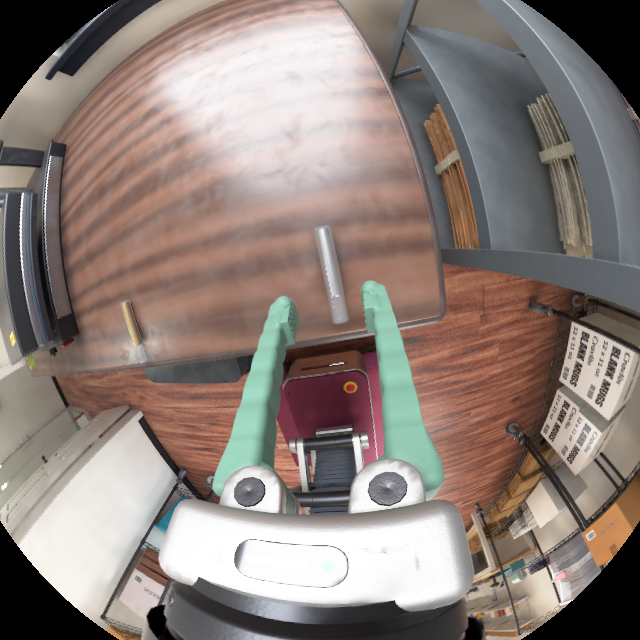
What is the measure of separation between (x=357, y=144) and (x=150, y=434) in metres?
2.184

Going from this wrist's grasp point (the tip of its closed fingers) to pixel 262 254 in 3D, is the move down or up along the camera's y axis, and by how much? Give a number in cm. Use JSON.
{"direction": "up", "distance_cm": 5.9}

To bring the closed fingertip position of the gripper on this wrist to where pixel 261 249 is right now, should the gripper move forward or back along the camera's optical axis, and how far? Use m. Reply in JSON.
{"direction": "forward", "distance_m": 0.061}

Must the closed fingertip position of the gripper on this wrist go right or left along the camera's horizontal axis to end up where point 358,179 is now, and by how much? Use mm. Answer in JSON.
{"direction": "right", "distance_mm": 34}

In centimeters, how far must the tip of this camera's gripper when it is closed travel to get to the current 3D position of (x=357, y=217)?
10.9

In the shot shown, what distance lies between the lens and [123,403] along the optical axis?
4.446 feet

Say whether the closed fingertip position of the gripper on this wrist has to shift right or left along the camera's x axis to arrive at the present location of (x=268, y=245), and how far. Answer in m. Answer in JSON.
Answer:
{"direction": "left", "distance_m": 0.062}

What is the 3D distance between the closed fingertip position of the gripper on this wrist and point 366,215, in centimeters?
11.3

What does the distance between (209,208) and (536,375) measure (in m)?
1.839

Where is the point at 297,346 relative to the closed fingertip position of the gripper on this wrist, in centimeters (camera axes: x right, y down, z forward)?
(-3.3, 4.3, 9.1)

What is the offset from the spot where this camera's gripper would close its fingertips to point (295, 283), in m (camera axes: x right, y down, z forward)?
(-0.033, -0.028, 0.069)

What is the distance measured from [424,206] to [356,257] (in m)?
0.097

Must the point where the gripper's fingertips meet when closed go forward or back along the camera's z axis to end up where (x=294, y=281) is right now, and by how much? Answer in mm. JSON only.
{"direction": "forward", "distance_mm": 68}

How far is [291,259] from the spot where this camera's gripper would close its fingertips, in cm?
8.9

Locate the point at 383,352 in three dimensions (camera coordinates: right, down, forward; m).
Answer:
(0.027, 0.014, 0.095)

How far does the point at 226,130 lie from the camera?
192mm

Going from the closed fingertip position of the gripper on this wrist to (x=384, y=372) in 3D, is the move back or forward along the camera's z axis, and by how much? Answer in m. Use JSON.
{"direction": "back", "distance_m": 0.090}

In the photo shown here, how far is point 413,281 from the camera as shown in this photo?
23.1 centimetres

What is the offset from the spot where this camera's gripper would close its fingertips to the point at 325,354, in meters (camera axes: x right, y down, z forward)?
(0.017, 0.163, 0.815)

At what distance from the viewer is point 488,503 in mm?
1479
